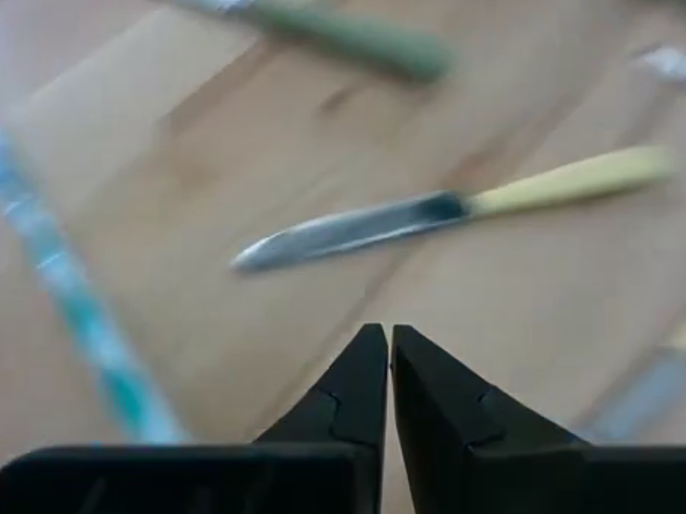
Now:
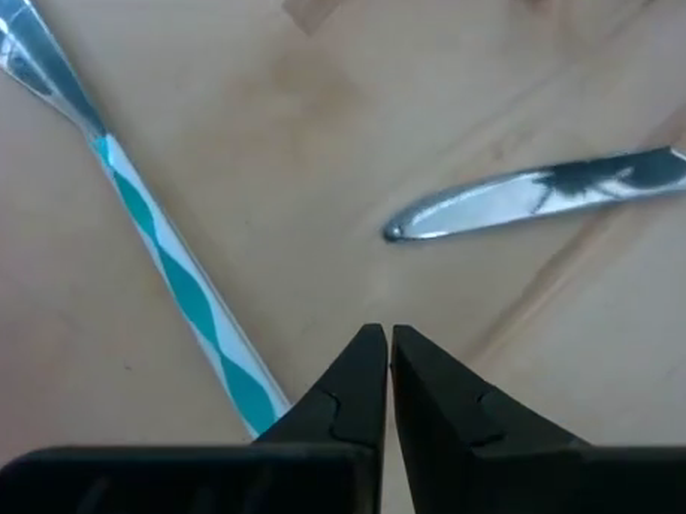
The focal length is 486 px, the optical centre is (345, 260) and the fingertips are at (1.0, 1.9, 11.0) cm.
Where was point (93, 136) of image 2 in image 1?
[11, 212]
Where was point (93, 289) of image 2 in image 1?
[3, 324]
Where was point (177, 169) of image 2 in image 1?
[81, 230]
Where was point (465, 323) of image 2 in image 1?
[306, 335]
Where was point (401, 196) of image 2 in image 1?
[250, 238]
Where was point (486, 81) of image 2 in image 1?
[309, 157]
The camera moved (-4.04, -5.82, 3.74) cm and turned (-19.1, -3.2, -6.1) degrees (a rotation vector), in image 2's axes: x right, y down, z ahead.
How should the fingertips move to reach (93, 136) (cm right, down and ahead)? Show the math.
In image 1: (11, 212)
Lens distortion: small
Corrected for the turn = (11, 212) rotated by (19.1, 3.2, 6.1) degrees = (33, 4)
Parallax in y = 4 − 136 = -132 px
Pixels from centre = 4 − 260 = -256 px
Depth = (focal length × move down − pixels from centre × move ahead) ÷ parallax = (486 × (-5.82) − (-256) × 3.74) ÷ (-132) = (-2828.52 − (-957.44)) ÷ (-132) = -1871.08 ÷ (-132) = 14.2 cm
Right of the camera = (x − centre x) × depth ÷ focal length = (93 − 345) × 14.2 ÷ 486 = -7.4 cm
Down from the camera = (y − centre y) × depth ÷ focal length = (136 − 260) × 14.2 ÷ 486 = -3.6 cm
From the fingertips = (right, down, depth) − fingertips = (-7.4, -3.6, 14.2) − (1.0, 1.9, 11.0) = (-8.4, -5.5, 3.2) cm
Between the fingers? no
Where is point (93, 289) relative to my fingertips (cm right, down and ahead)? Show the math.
In image 1: (3, 324)
Lens distortion: small
Corrected for the turn = (3, 324) rotated by (19.1, 3.2, 6.1) degrees = (38, 126)
Parallax in y = 126 − 289 = -163 px
Pixels from centre = 126 − 260 = -134 px
Depth = (focal length × move down − pixels from centre × move ahead) ÷ parallax = (486 × (-5.82) − (-134) × 3.74) ÷ (-163) = (-2828.52 − (-501.16)) ÷ (-163) = -2327.36 ÷ (-163) = 14.3 cm
Right of the camera = (x − centre x) × depth ÷ focal length = (93 − 345) × 14.3 ÷ 486 = -7.4 cm
Down from the camera = (y − centre y) × depth ÷ focal length = (289 − 260) × 14.3 ÷ 486 = 0.9 cm
From the fingertips = (right, down, depth) − fingertips = (-7.4, 0.9, 14.3) − (1.0, 1.9, 11.0) = (-8.4, -1.0, 3.3) cm
Between the fingers? no
